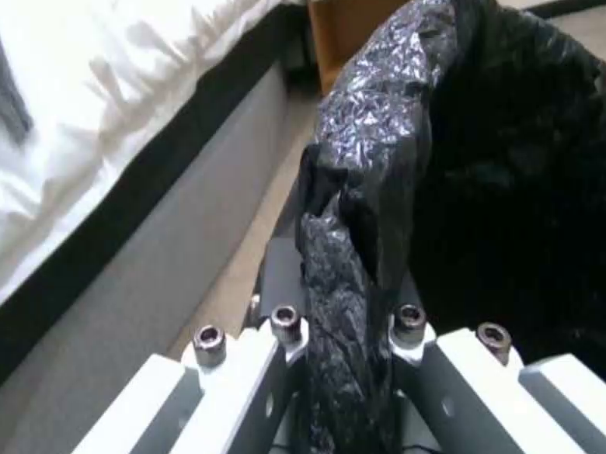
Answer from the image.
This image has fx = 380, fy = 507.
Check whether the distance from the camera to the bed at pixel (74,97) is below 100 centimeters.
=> Yes.
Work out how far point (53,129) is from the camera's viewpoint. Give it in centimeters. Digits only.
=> 41.4
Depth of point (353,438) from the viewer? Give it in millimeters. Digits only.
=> 85
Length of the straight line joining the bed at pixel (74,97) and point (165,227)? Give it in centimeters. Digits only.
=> 26.4
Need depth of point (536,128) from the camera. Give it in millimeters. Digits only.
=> 187
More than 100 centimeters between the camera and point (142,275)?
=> No.
